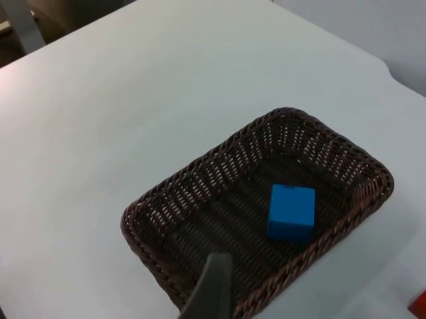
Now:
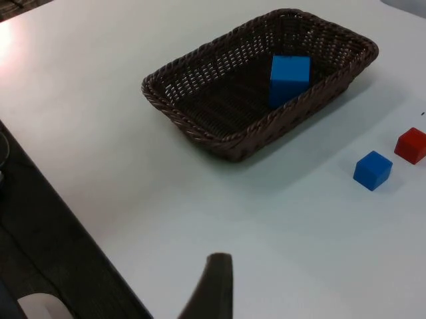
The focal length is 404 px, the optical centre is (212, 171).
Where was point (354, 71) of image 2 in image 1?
[366, 214]
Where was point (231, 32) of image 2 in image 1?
[226, 142]
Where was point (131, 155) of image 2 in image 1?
[109, 298]
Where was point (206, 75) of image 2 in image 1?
[196, 192]
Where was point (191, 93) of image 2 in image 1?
[179, 213]
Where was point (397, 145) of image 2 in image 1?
[412, 305]
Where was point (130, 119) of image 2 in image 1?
[109, 242]
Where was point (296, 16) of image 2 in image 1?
[299, 120]
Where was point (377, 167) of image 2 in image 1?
out of view
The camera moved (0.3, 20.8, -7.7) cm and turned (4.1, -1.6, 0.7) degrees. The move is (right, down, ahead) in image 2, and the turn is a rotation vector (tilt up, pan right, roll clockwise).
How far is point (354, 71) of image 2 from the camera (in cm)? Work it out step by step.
Same point in image 1: (366, 214)
Lens distortion: small
With the camera's turn undone = (366, 214) rotated by (-4.1, 1.6, -0.7) degrees = (381, 242)
Disparity in y = 242 - 71 = 171 px
Pixels from centre = 242 - 171 = 71 px
Depth = (focal length · move down - pixels from centre · move ahead) / disparity = (404 · 20.8 - 71 · (-7.7)) / 171 = (8403.2 - (-546.7)) / 171 = 8949.9 / 171 = 52.3 cm
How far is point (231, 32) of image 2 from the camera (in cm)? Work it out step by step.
Same point in image 1: (226, 142)
Lens distortion: small
With the camera's turn undone = (226, 142) rotated by (-4.1, 1.6, -0.7) degrees = (237, 171)
Disparity in y = 171 - 32 = 139 px
Pixels from centre = 171 - 171 = 0 px
Depth = (focal length · move down - pixels from centre · move ahead) / disparity = (404 · 20.8 - 0 · (-7.7)) / 139 = (8403.2 - 0) / 139 = 8403.2 / 139 = 60.5 cm
